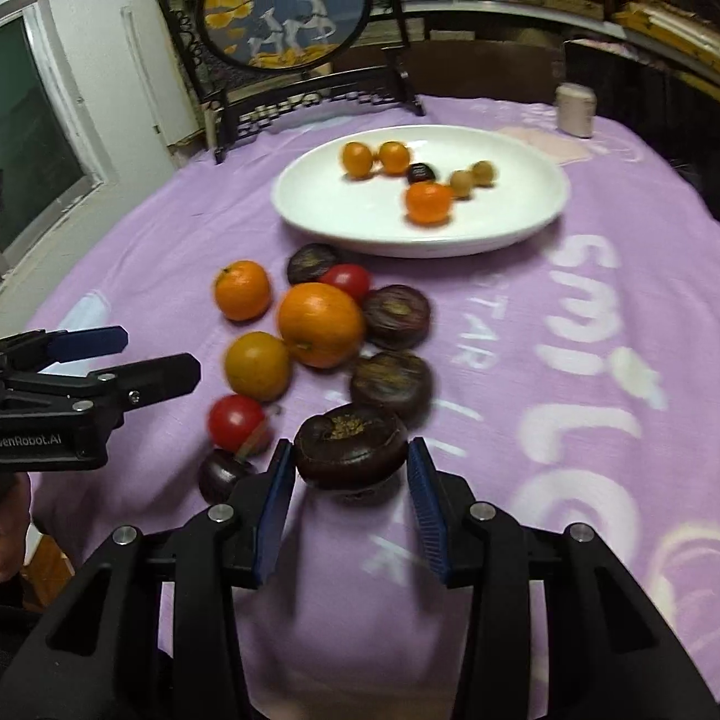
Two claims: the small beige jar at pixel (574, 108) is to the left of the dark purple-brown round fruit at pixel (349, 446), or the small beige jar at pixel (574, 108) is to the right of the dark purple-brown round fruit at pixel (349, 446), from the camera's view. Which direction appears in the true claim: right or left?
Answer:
right
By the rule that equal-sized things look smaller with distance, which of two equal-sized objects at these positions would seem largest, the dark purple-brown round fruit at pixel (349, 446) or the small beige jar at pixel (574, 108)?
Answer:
the dark purple-brown round fruit
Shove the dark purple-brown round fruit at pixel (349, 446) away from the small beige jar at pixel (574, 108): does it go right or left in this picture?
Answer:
left
